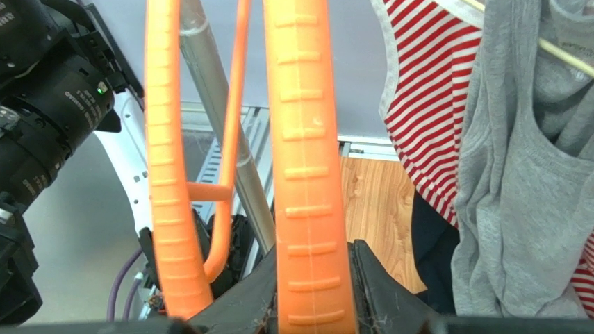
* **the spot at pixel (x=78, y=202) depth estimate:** 28.2 in
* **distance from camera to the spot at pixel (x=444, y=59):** 13.8 in
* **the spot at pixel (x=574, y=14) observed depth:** 9.3 in
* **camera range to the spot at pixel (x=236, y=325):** 3.0 in
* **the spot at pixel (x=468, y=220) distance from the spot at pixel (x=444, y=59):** 6.1 in
